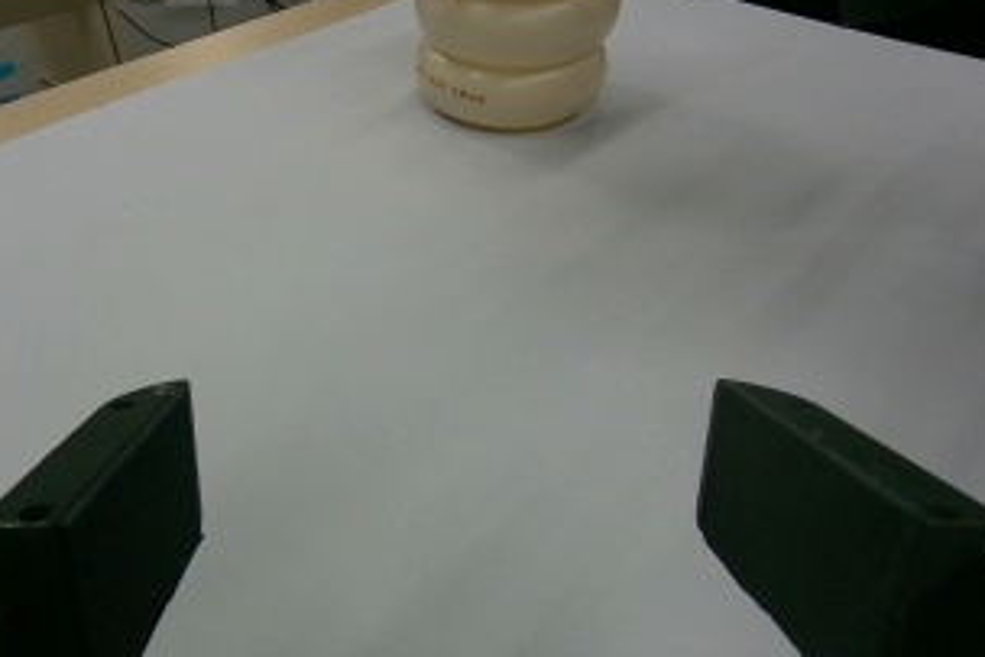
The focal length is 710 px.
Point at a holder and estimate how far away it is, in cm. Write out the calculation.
Pixel: (513, 59)
Edges: (419, 58), (604, 58)
Apparent span = 604 - 419 = 185 px
True span: about 9.4 cm
Distance = focal length * true span / apparent span = 710 * 9.4 / 185 = 36.1 cm
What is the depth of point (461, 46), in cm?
34.4
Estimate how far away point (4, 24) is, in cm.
142.7
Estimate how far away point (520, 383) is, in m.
0.249
